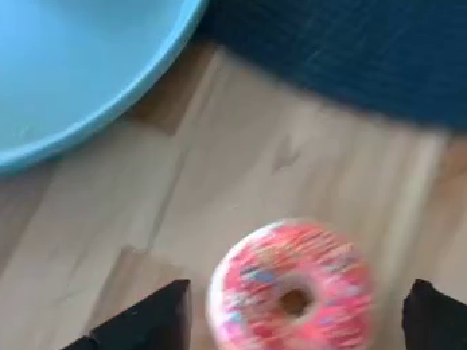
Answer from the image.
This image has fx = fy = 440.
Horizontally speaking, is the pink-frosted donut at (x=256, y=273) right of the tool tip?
nope
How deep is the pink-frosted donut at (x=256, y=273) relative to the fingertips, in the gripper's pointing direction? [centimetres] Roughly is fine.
The pink-frosted donut at (x=256, y=273) is 3cm ahead.
